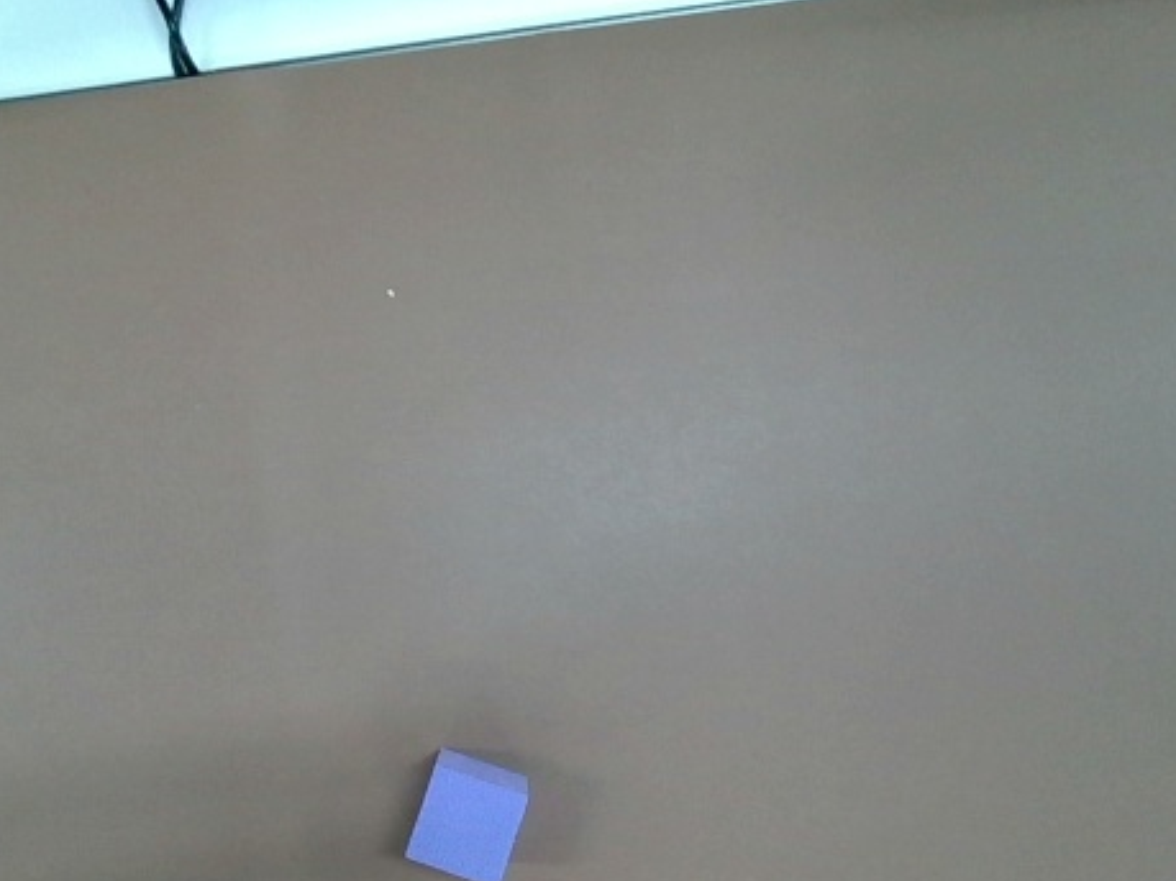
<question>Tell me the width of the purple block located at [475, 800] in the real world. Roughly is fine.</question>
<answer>About 0.06 meters, judging by the image.</answer>
